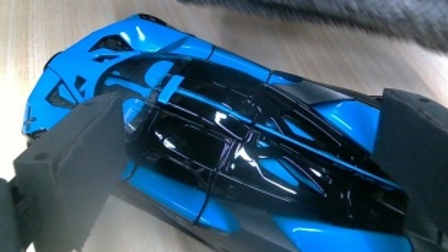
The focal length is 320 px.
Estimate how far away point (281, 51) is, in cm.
15.6
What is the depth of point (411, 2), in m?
0.098
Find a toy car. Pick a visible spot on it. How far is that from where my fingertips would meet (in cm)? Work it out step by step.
Where the fingertips would meet: pixel (247, 107), depth ≈ 11.2 cm
Toy car: pixel (251, 168), depth ≈ 8.2 cm
Forward = object depth − fingertip depth = 8.2 − 11.2 = -3.0 cm
Right of the fingertips ≈ -0.1 cm
Down from the fingertips ≈ 1.4 cm
Straight-line distance = √(forward² + right² + down²) = √((-3.0)² + (-0.1)² + 1.4²) = 3.3 cm
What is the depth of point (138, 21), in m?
0.119
